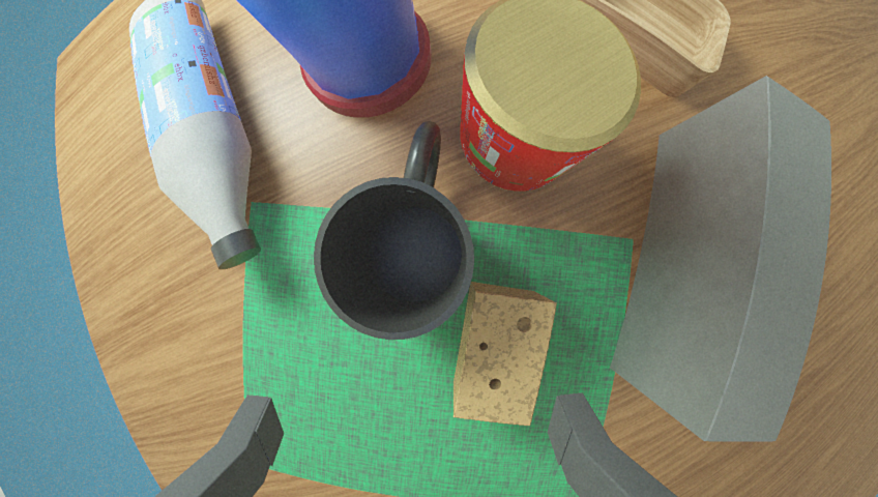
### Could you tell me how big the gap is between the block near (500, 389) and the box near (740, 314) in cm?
6.4

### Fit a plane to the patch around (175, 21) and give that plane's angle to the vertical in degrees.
50

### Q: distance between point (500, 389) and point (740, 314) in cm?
12.2

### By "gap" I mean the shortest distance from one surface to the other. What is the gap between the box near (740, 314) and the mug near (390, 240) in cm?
11.6

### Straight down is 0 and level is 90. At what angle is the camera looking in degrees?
2

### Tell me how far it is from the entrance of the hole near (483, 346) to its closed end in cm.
0.8

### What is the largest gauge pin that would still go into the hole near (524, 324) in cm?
0.8

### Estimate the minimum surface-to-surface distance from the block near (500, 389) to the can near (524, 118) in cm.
6.1

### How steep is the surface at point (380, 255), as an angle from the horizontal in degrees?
0

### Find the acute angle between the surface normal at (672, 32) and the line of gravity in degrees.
0

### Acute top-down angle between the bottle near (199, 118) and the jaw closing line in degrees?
63

